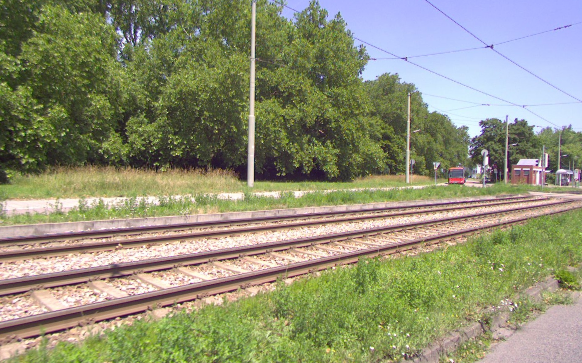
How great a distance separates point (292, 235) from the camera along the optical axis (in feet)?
29.5

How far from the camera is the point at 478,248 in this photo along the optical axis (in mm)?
6862

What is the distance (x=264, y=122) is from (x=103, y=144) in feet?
47.3

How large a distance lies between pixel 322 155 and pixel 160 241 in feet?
129

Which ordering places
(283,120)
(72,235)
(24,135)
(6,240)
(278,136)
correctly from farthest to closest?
(283,120)
(278,136)
(24,135)
(72,235)
(6,240)

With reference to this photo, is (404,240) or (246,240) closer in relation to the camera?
(246,240)

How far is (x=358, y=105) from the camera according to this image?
164 feet

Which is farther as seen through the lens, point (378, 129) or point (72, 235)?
point (378, 129)

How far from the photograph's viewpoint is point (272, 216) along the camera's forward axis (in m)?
11.9

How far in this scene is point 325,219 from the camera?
42.7ft

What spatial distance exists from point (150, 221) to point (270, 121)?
102ft

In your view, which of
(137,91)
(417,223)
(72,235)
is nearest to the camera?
(72,235)

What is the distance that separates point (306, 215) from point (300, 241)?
15.8 ft

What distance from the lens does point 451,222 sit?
43.8 ft

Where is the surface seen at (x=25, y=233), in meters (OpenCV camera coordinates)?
(-5.26, 1.01, 7.72)

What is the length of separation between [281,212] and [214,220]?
340 centimetres

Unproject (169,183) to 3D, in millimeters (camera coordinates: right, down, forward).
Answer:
(-5412, 105, 17945)

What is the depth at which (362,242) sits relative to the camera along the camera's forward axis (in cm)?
888

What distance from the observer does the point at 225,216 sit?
1156 centimetres

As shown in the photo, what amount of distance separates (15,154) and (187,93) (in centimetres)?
1818

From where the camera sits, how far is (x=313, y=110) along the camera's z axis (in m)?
43.0

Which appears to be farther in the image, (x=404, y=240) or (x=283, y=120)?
(x=283, y=120)

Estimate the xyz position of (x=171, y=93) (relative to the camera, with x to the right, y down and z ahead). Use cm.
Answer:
(-1114, -786, 3738)
